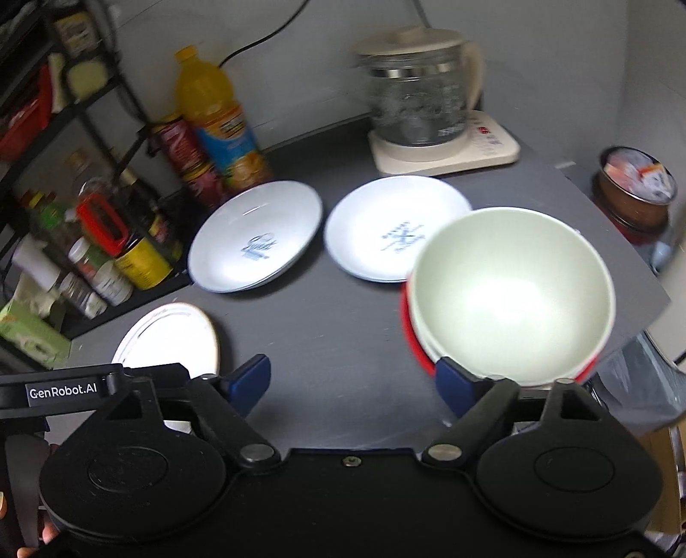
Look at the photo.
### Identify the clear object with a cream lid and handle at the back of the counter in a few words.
A glass electric kettle

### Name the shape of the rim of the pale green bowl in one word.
Round

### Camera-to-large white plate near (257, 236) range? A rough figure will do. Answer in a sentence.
The distance between the lens and the large white plate near (257, 236) is 44 cm.

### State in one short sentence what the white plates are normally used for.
They are used for serving food.

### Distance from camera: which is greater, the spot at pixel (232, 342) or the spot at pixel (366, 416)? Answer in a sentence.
Between the spot at pixel (232, 342) and the spot at pixel (366, 416), the greater distance from the camera belongs to the spot at pixel (232, 342).

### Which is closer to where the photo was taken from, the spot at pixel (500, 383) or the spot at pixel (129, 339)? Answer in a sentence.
Between the spot at pixel (129, 339) and the spot at pixel (500, 383), the nearer to the camera turns out to be the spot at pixel (500, 383).

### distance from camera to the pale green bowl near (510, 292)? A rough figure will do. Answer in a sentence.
The range from the camera to the pale green bowl near (510, 292) is 25 cm.

